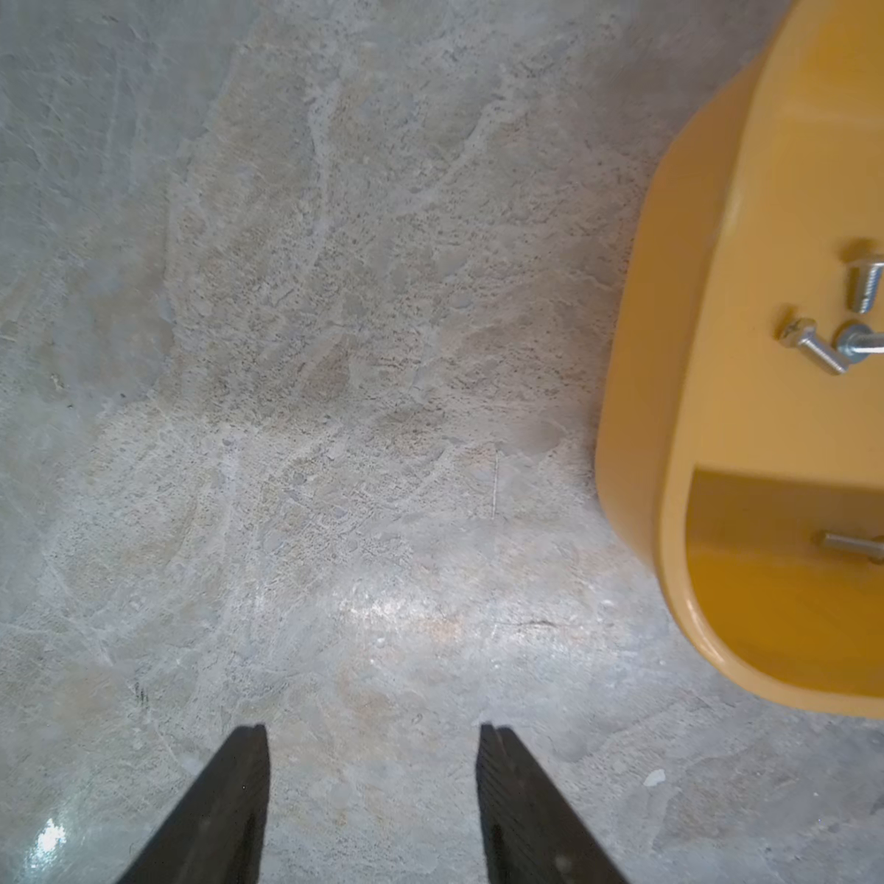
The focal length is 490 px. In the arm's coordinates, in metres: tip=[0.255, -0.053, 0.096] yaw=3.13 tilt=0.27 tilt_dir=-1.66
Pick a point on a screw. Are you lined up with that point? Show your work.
Screw: pixel (868, 265)
Where the gripper would land: (372, 561)
Error right in the image ≈ 0.153 m
Error up in the image ≈ 0.094 m
Image right, in the arm's axes = (cos(yaw), sin(yaw)) = (cos(3.13), sin(3.13)) = (-1.000, 0.012)
Image up, in the arm's axes = (-sin(yaw), cos(yaw)) = (-0.012, -1.000)
Move = error right * image right + error up * image up = 0.153 * (-1.000, 0.012) + 0.094 * (-0.012, -1.000) = (-0.154, -0.092) m
Goal = tip + move = (0.255, -0.053) + (-0.154, -0.092) = (0.101, -0.145) m
Length of the move = sqrt((-0.154)^2 + (-0.092)^2) = 0.179 m
Lined up (within 0.02 m)? 0.179 >= 0.02, so no
